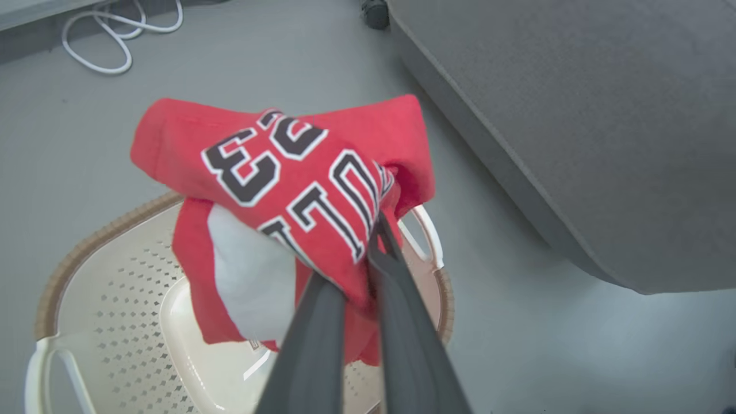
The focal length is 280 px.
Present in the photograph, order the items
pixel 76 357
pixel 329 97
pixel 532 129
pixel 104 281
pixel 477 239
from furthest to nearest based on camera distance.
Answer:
pixel 329 97 → pixel 477 239 → pixel 532 129 → pixel 104 281 → pixel 76 357

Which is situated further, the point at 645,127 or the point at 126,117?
the point at 126,117

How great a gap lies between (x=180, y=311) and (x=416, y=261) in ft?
0.920

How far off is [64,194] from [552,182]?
622 mm

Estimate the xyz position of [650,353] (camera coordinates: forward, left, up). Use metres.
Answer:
(0.421, -0.448, -0.248)

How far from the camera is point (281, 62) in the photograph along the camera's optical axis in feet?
1.636

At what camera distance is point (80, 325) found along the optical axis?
0.673 ft

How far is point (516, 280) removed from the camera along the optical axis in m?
0.426

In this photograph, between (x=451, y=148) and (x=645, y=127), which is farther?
(x=451, y=148)

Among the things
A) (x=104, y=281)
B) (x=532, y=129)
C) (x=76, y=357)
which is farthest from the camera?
(x=532, y=129)

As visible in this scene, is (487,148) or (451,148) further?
(451,148)

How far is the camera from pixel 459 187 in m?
0.472

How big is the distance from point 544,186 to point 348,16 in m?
0.502

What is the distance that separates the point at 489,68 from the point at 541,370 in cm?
41.1

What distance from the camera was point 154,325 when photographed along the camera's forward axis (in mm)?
296

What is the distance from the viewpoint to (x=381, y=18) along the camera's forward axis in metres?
0.562

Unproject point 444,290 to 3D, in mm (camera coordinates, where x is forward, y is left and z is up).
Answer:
(244, -67, -80)

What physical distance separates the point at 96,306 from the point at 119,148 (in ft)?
0.877

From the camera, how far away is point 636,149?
242mm

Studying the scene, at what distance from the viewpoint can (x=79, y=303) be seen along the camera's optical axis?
20.6 centimetres

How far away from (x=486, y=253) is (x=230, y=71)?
20.40 inches

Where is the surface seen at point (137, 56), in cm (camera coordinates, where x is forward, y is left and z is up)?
(44.7, 38.3, 23.6)

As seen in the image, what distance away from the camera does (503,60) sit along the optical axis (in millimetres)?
310
